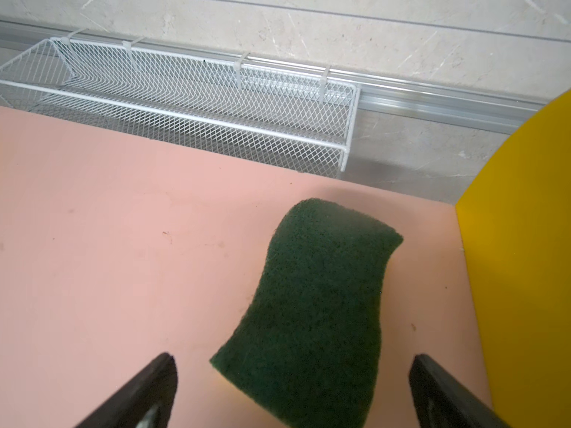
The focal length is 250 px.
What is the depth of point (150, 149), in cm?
21.7
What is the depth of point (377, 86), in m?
0.284
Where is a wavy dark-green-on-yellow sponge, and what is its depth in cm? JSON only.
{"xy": [299, 355], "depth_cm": 11.1}
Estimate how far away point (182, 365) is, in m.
0.123
